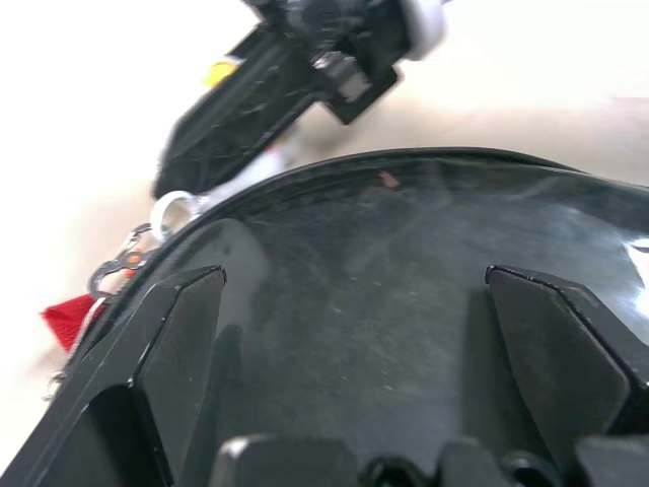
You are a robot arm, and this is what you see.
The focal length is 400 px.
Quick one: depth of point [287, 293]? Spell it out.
Twelve centimetres

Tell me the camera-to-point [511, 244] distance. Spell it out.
Twelve centimetres

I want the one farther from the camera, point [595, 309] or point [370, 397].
Point [370, 397]

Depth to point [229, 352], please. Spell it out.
Eleven centimetres

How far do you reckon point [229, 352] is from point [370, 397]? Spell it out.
Four centimetres

